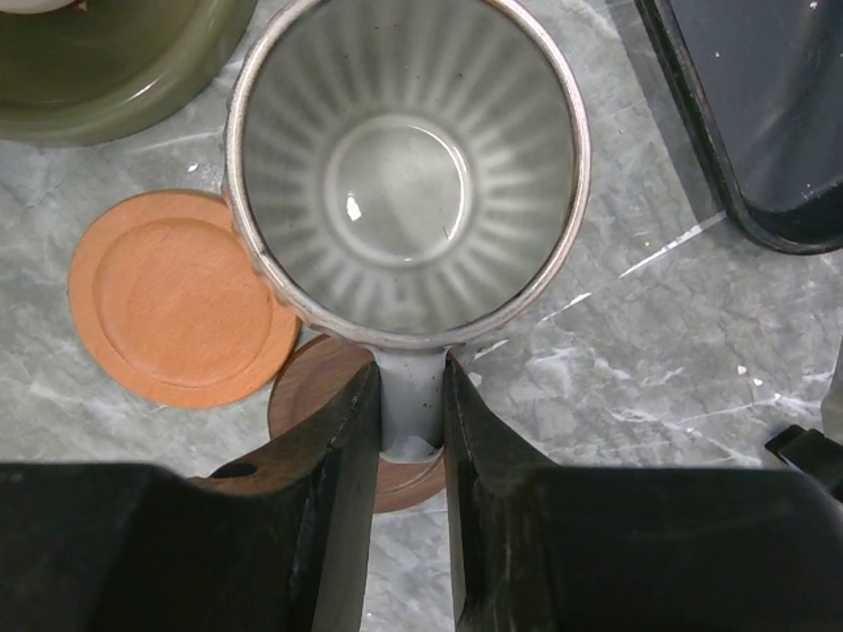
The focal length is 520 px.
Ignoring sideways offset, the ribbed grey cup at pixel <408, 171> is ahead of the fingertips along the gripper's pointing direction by 5 cm.
